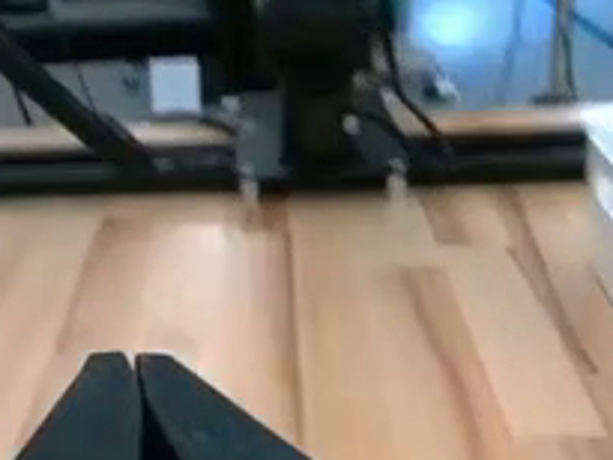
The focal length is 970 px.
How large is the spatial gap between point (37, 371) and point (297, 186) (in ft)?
0.971

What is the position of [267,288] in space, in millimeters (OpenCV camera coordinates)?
(-27, 36, 620)

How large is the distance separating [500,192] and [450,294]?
0.167m

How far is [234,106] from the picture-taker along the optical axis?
918 mm

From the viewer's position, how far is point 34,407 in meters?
0.492

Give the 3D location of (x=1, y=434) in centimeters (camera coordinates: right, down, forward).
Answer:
(-15.3, 10.4, 47.0)

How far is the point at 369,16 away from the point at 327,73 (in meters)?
0.054

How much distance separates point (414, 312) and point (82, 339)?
194 millimetres

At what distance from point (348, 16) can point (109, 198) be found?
0.224 metres

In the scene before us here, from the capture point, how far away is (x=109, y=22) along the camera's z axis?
1060mm

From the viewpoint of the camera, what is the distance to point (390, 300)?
0.607m

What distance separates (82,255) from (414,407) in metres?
0.263

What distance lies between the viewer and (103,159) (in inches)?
30.28

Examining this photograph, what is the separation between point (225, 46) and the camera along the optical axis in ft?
3.355

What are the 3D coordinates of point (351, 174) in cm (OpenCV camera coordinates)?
(2.8, -4.1, 75.1)

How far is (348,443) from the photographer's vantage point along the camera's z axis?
1.572ft

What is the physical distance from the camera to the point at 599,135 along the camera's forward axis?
0.627 m

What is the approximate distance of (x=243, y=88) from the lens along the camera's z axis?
1029 millimetres
